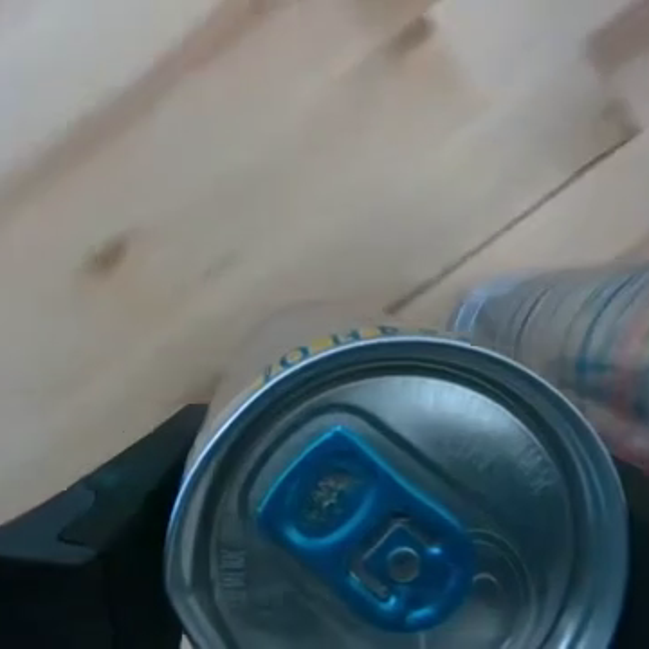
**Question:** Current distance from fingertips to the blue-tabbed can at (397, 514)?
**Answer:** 0.046 m

